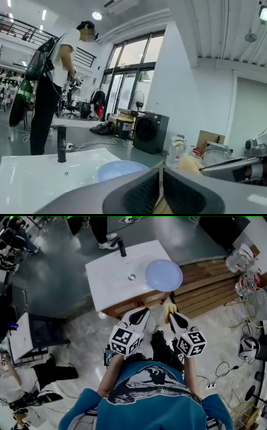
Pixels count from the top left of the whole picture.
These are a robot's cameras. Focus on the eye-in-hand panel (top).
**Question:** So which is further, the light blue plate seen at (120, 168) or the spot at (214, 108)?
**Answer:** spot at (214, 108)

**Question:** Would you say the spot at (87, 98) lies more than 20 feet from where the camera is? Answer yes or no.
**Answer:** no

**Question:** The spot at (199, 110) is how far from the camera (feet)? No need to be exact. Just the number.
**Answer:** 6

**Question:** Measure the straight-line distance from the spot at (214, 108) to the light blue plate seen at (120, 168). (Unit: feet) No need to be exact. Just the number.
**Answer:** 8

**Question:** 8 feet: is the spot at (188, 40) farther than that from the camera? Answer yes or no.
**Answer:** no

